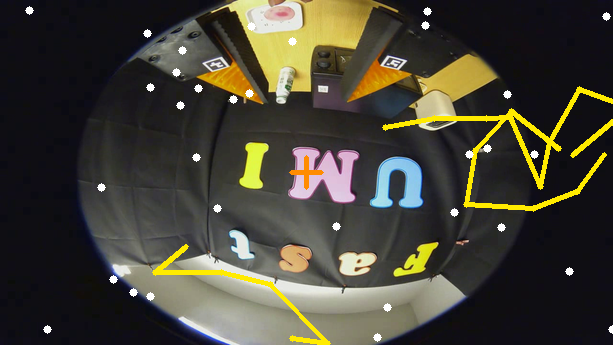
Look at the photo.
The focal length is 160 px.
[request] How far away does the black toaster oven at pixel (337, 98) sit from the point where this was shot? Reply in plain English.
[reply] Somewhere near 45.8 cm.
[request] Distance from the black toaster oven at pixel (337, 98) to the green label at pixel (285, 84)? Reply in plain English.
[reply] Straight line: 20.6 cm.
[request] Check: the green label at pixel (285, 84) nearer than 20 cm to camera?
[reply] Nope
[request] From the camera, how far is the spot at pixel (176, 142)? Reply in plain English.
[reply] Roughly 74.9 cm from the viewpoint.
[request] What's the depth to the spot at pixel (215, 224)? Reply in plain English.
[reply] Roughly 96.8 cm from the viewpoint.
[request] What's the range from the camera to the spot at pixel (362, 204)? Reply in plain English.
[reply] I'd estimate 78.0 cm.
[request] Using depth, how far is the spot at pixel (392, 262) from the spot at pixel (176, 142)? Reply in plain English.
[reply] About 165.2 cm apart.
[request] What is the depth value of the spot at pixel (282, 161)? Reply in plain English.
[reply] Roughly 87.9 cm from the viewpoint.
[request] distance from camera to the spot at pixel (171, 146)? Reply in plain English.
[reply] Around 71.7 cm.
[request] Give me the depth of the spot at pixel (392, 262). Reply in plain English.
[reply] 70.4 cm, roughly.
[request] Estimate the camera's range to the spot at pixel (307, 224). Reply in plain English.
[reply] Estimated at 83.1 cm.
